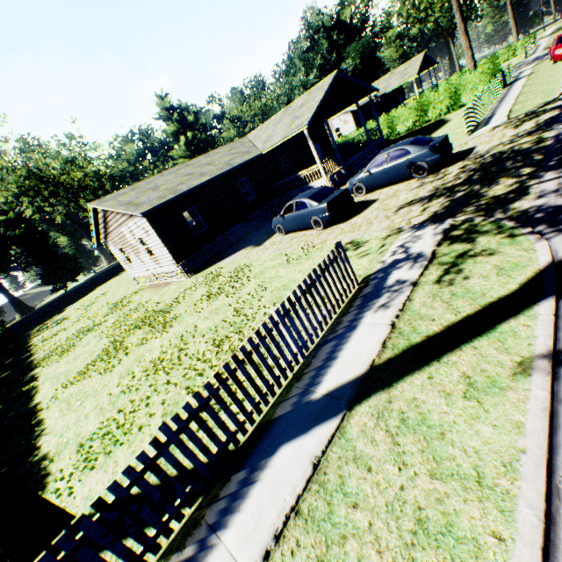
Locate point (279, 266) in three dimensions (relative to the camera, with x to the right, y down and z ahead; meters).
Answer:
(-0.05, -0.58, 11.29)

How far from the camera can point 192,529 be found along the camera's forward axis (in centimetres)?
367

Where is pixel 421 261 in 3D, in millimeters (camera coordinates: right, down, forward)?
(3261, -460, 6543)

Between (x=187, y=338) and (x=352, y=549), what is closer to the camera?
(x=352, y=549)

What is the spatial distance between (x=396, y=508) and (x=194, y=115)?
76.3 meters

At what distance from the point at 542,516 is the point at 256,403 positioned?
357 centimetres

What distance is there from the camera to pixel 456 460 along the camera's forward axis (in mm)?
2955

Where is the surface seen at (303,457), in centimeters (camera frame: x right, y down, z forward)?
(30, 238, 379)

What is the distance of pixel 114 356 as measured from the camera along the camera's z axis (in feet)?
36.6

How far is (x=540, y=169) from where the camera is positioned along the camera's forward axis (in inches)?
306

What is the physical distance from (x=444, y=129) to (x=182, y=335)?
21854 mm

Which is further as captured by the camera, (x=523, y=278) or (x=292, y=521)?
(x=523, y=278)

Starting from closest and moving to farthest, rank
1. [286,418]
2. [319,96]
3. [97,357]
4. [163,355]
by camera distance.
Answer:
[286,418] < [163,355] < [97,357] < [319,96]

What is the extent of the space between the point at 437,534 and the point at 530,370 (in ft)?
7.09

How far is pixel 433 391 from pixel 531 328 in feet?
5.28

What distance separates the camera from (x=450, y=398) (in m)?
3.53

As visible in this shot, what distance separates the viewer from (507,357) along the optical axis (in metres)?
3.63

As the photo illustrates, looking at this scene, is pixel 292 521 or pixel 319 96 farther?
pixel 319 96

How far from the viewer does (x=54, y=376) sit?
1307cm

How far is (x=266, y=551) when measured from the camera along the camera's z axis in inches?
121

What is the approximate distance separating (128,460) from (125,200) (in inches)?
617

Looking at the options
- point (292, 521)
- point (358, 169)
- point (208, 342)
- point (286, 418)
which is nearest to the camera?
point (292, 521)

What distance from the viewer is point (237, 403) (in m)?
4.54
